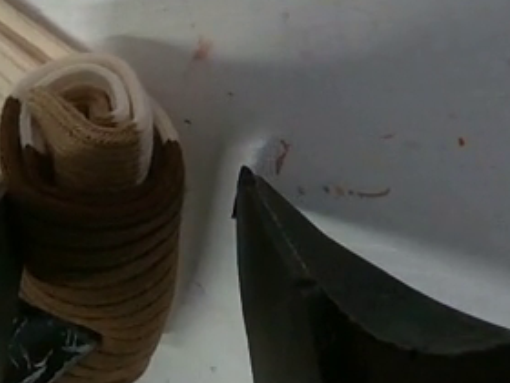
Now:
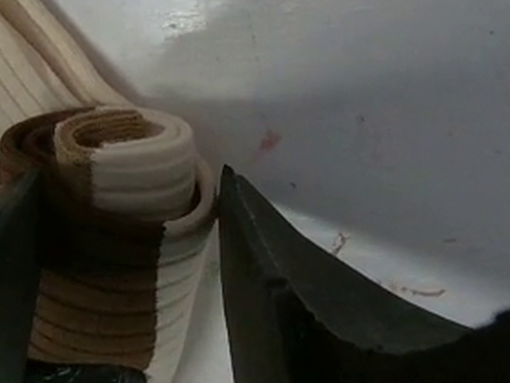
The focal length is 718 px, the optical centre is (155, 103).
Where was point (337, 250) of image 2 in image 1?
[282, 159]
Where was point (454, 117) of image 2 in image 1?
[376, 3]
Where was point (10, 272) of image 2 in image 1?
on the gripper
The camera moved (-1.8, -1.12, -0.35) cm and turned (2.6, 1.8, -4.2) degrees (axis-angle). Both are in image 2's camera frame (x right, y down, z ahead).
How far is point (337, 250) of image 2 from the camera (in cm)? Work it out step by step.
Same point in image 1: (282, 159)
Lens distortion: small
Without the rotation = (282, 159) rotated by (-2.6, -1.8, 4.2) degrees = (254, 200)
Shift in x = 254 − 337 = -83 px
Pixels from centre = 254 − 155 = 99 px
Depth = (focal length × move right − pixels from centre × move ahead) / shift = (718 × (-1.8) − 99 × (-0.35)) / (-83) = (-1292.4 − (-34.65)) / (-83) = -1257.75 / (-83) = 15.2 cm
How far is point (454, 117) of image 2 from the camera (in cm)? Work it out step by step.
Same point in image 1: (376, 3)
Lens distortion: small
Without the rotation = (376, 3) rotated by (-2.6, -1.8, 4.2) degrees = (356, 52)
Shift in x = 356 − 454 = -98 px
Pixels from centre = 356 − 155 = 201 px
Depth = (focal length × move right − pixels from centre × move ahead) / shift = (718 × (-1.8) − 201 × (-0.35)) / (-98) = (-1292.4 − (-70.35)) / (-98) = -1222.05 / (-98) = 12.5 cm
